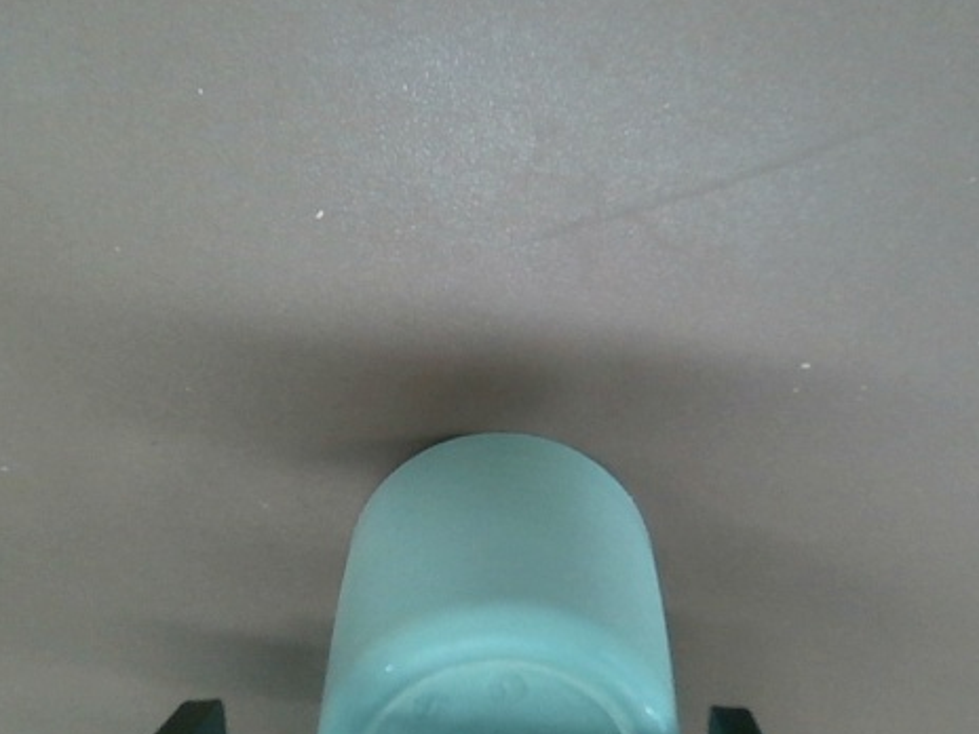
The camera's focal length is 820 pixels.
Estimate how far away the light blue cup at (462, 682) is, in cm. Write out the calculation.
Actual size ≈ 5.3 cm
Edges: (328, 682), (672, 682)
Apparent size = 672 − 328 = 344 px
Depth = focal length × actual size / apparent size = 820 × 5.3 / 344 = 12.6 cm
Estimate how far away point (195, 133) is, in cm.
18.2
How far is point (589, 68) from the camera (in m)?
0.179
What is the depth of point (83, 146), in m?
0.183
